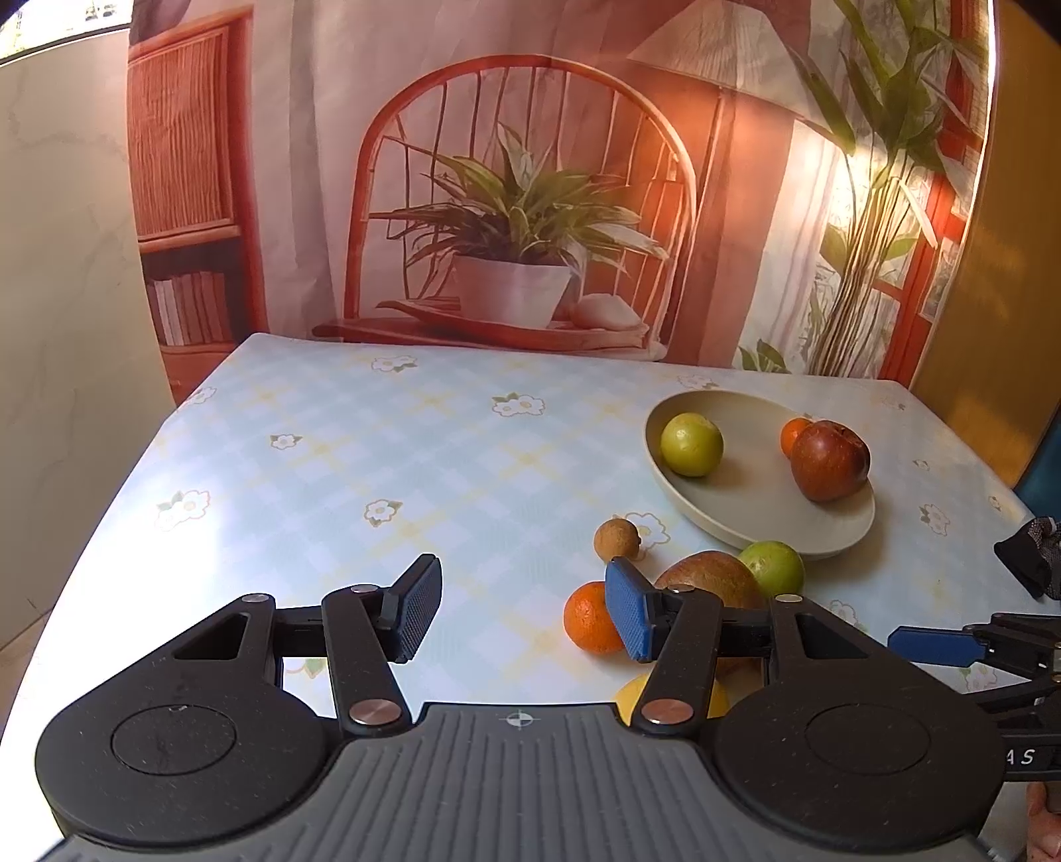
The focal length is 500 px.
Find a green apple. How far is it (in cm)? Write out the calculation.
Position in the image: (690, 444)
Opposite edges: (691, 412), (691, 477)
Size in the image = 477 - 412 = 65 px
Actual size: about 4.6 cm
Distance = focal length * actual size / size in the image = 500 * 4.6 / 65 = 35.4 cm
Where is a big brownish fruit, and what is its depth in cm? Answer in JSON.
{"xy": [830, 456], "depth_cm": 30.5}
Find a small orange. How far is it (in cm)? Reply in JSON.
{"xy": [587, 624], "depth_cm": 22.3}
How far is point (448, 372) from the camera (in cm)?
46.0
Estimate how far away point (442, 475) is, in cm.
34.1
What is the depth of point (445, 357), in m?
0.484
